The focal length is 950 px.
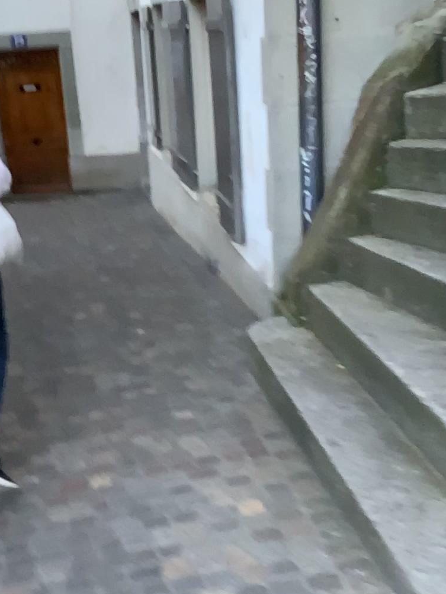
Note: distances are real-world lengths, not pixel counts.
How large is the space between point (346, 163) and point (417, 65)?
1.91 feet

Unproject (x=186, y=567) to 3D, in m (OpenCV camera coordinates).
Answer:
(-0.11, 0.81, 2.85)

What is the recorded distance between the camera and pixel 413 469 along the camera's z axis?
9.89ft

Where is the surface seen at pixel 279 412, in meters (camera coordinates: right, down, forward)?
(0.23, 0.47, 3.95)

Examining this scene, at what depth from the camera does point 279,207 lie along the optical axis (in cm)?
477

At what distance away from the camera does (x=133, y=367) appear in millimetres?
4907

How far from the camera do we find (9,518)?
3312mm

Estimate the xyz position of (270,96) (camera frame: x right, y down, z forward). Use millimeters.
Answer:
(236, -994, 4768)

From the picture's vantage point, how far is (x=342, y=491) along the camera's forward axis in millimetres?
3026

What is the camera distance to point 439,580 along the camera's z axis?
243 cm

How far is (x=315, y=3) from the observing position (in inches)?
181

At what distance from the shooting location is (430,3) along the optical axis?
183 inches

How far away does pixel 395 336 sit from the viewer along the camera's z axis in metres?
3.62
